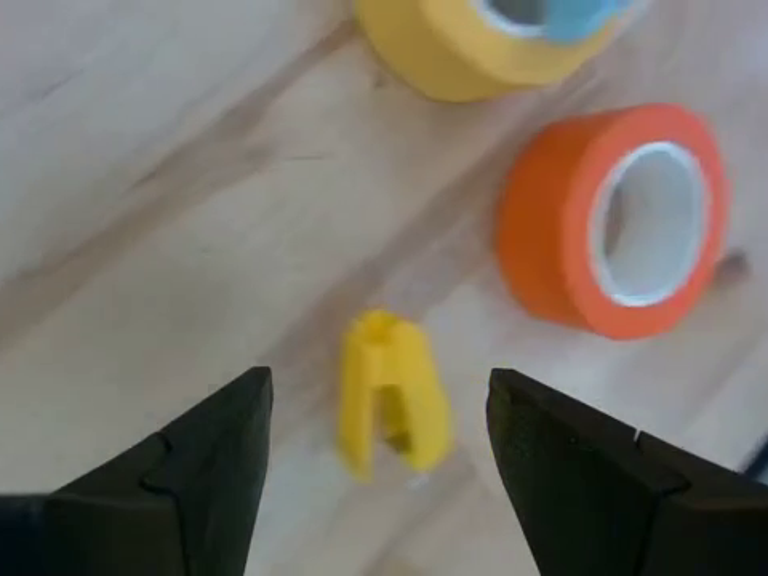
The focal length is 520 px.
Prompt: I'm about to grab the small yellow stapler remover. How wide is it (cm)?
Response: 2.5 cm

Prompt: What distance is the orange tape from the camera at (cm)?
Response: 15.5 cm

Prompt: From end to end, how long is the small yellow stapler remover (cm)?
Response: 3.6 cm

